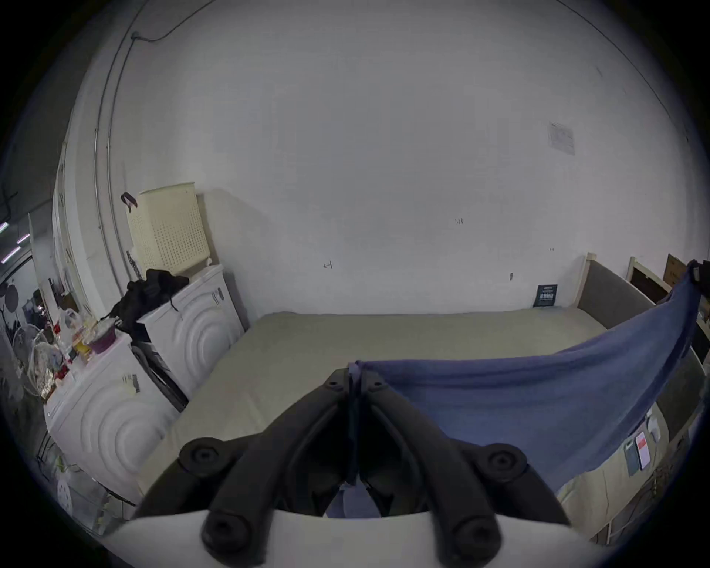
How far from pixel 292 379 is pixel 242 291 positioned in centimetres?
77.6

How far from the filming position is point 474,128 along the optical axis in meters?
0.67

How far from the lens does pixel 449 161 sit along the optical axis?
76.3 centimetres

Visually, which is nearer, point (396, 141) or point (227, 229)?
point (396, 141)

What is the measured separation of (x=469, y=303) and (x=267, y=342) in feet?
3.54

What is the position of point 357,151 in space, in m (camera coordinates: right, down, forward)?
(0.011, -0.587, 0.807)

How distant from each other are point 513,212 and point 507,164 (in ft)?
0.78

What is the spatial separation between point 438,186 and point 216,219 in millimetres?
1217

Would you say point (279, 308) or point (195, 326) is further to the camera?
point (279, 308)

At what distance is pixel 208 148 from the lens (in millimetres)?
840

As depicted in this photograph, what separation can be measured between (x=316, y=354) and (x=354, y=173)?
81.1 cm

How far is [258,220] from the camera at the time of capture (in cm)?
101.2

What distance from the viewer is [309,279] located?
112.2 cm

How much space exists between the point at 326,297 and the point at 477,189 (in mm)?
956

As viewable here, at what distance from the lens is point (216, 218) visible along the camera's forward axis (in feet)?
3.40

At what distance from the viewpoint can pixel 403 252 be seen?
98.4cm

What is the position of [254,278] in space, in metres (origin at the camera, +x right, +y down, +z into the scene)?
(-0.605, -0.040, 1.175)

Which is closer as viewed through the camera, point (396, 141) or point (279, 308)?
point (396, 141)

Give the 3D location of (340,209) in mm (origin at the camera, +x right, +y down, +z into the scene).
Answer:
(-71, -353, 935)

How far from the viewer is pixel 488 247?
90.2cm

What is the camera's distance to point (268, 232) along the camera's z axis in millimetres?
1034
